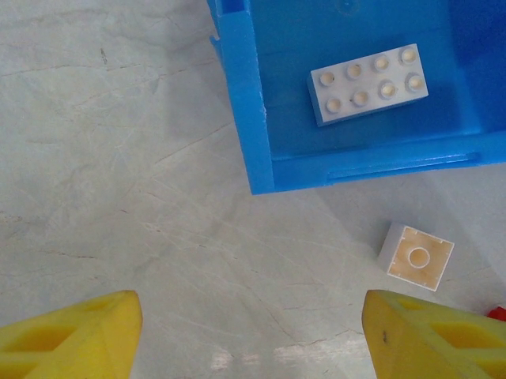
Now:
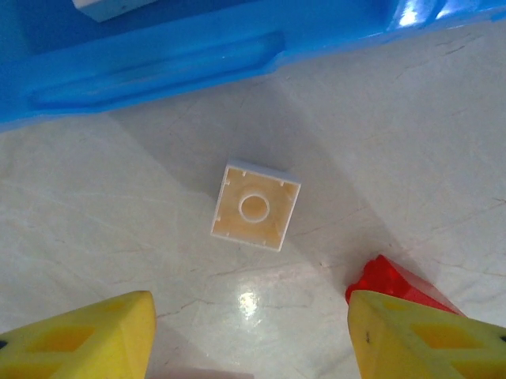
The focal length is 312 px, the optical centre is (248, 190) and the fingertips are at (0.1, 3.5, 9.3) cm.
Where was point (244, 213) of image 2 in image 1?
[411, 261]
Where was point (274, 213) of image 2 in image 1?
[433, 262]
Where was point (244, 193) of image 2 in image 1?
[413, 246]
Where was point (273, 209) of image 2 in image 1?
[432, 259]
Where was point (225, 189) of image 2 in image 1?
[402, 242]
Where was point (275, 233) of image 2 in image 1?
[432, 277]
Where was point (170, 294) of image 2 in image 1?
[329, 322]
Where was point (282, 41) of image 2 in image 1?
[479, 157]
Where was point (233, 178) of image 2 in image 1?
[408, 234]
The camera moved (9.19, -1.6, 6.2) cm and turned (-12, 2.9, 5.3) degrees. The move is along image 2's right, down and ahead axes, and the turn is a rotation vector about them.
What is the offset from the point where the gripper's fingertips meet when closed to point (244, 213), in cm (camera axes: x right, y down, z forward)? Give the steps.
Same point in image 1: (411, 261)
Lens distortion: small
Corrected for the turn = (411, 261) rotated by (12, -2.9, -5.3) degrees = (391, 180)
Disparity in x = 391 − 244 = 147 px
Pixels from centre = 391 − 248 = 143 px
Depth = (focal length × move right − pixels from centre × move ahead) / disparity = (312 × 9.19 − 143 × 6.2) / 147 = (2867.28 − 886.6) / 147 = 1980.68 / 147 = 13.5 cm
Right of the camera = (x − centre x) × depth / focal length = (244 − 248) × 13.5 / 312 = -0.2 cm
Down from the camera = (y − centre y) × depth / focal length = (213 − 190) × 13.5 / 312 = 1.0 cm
Offset = (right, down, depth) − fingertips = (-0.2, 1.0, 13.5) − (0.1, 3.5, 9.3) = (-0.3, -2.5, 4.2) cm
Between the fingers? no
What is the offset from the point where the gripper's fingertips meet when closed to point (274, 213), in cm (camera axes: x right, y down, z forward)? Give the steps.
Same point in image 1: (433, 262)
Lens distortion: small
Corrected for the turn = (433, 262) rotated by (12, -2.9, -5.3) degrees = (411, 179)
Disparity in x = 411 − 274 = 137 px
Pixels from centre = 411 − 248 = 163 px
Depth = (focal length × move right − pixels from centre × move ahead) / disparity = (312 × 9.19 − 163 × 6.2) / 137 = (2867.28 − 1010.6) / 137 = 1856.68 / 137 = 13.6 cm
Right of the camera = (x − centre x) × depth / focal length = (274 − 248) × 13.6 / 312 = 1.1 cm
Down from the camera = (y − centre y) × depth / focal length = (213 − 190) × 13.6 / 312 = 1.0 cm
Offset = (right, down, depth) − fingertips = (1.1, 1.0, 13.6) − (0.1, 3.5, 9.3) = (1.0, -2.5, 4.3) cm
Between the fingers? no
